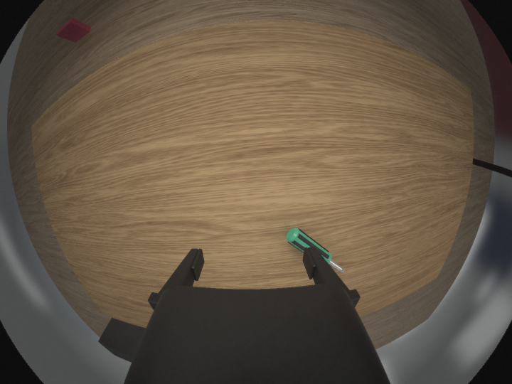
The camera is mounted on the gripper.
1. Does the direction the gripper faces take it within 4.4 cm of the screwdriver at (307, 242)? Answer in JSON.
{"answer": false}
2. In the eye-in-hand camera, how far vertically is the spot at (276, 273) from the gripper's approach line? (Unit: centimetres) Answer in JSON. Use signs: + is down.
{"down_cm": 11.6}
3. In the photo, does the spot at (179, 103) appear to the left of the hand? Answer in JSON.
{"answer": true}
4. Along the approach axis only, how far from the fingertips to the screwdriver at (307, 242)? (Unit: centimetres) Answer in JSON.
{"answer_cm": 8.3}
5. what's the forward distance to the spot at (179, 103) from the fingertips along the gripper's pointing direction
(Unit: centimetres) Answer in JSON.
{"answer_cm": 10.3}
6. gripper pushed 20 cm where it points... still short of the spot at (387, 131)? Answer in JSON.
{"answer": false}
